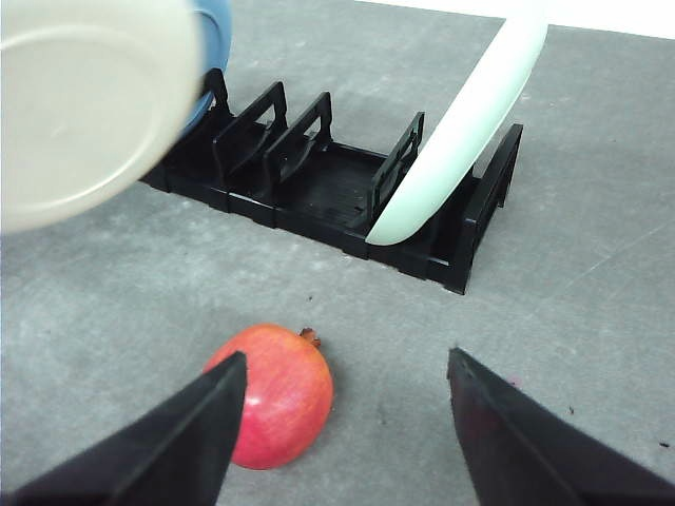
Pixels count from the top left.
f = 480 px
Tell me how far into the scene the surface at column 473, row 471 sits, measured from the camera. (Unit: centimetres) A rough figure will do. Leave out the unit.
11
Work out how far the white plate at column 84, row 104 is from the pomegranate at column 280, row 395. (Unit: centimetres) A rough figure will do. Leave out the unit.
19
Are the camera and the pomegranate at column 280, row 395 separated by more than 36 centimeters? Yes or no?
No
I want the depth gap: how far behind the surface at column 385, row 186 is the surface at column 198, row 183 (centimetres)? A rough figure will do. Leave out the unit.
6
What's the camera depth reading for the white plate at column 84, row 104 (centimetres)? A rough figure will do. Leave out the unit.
27
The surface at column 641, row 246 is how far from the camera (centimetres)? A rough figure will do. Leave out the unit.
38
